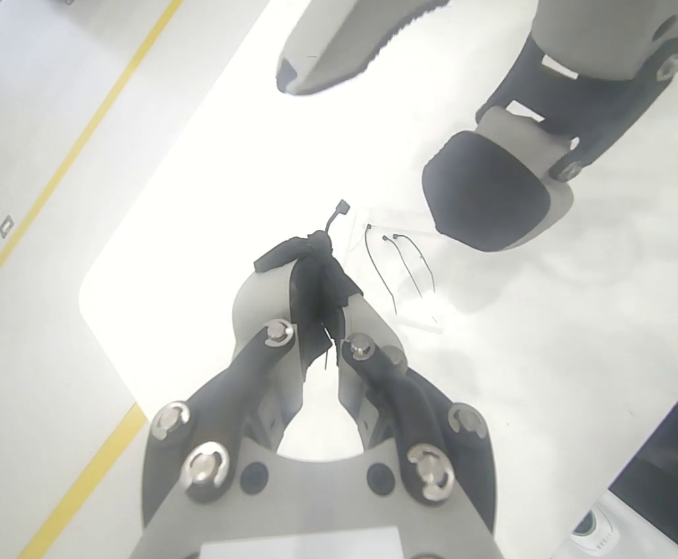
Do you think the spot at (611, 237) or the spot at (77, 187) is closer to the camera?
A) the spot at (77, 187)
B) the spot at (611, 237)
B
Give me the range from the camera to the spot at (421, 513).
A) 6 cm
B) 13 cm
C) 19 cm
D) 9 cm
A
What's the camera's distance to the spot at (224, 459)?
A) 2 cm
B) 4 cm
C) 1 cm
D) 6 cm
D
Figure out the depth difference between the spot at (167, 21) and the closer spot at (158, 550)
A) 86 cm
B) 150 cm
C) 261 cm
D) 50 cm
B
Tell me the distance from the camera to the spot at (116, 36).
A) 276 cm
B) 169 cm
B
